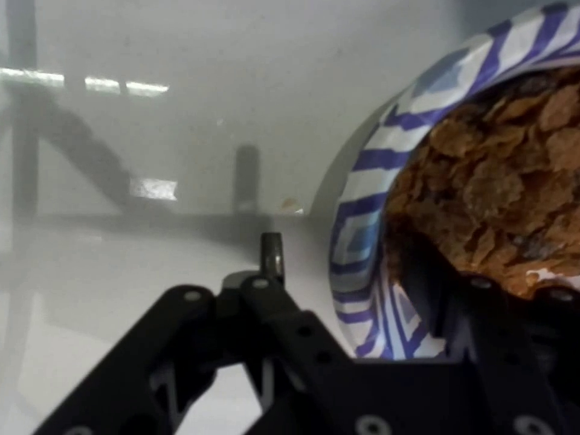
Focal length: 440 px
Question: What's the length of the vector from the blue-and-white patterned bowl at 357,215 to the surface at 23,96?
Answer: 11.8 centimeters.

Question: How far would I have to move to get from the surface at 95,156 to the surface at 15,313 in a straight line?
Answer: 7.5 centimeters.

Question: closer one? the surface at 423,104 / the surface at 256,55
Answer: The surface at 423,104.

Question: So is the surface at 489,232 further from the camera than 33 centimeters, would you say?
Answer: No.

Question: Of the blue-and-white patterned bowl at 357,215 and the surface at 15,313, which sits deeper in the scene?
Answer: The surface at 15,313.

